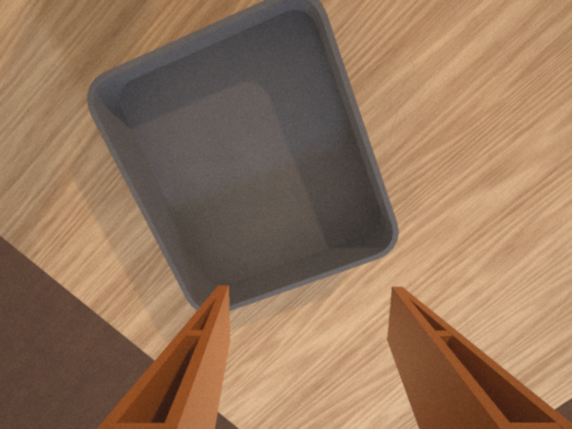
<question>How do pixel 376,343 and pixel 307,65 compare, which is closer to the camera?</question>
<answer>pixel 307,65</answer>
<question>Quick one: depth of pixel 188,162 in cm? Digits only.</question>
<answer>24.3</answer>
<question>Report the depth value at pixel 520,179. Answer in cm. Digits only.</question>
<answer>24.5</answer>
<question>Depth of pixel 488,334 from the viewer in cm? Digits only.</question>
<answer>27.6</answer>
